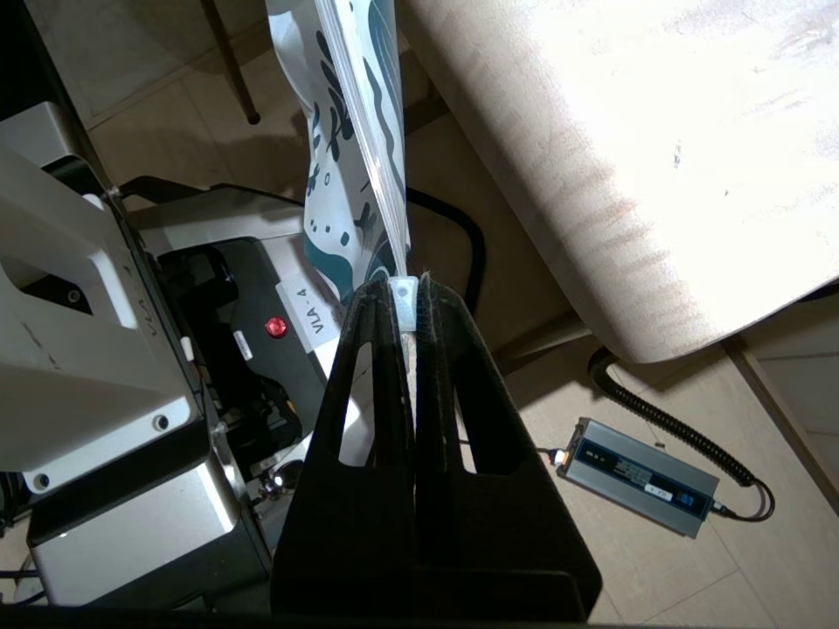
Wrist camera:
**how wide is the grey power box, more than 6cm?**
Yes

**Give the true size of the grey power box along its longest axis. [cm] Answer in a sentence.**
The overall length of the grey power box works out to 23.0cm.

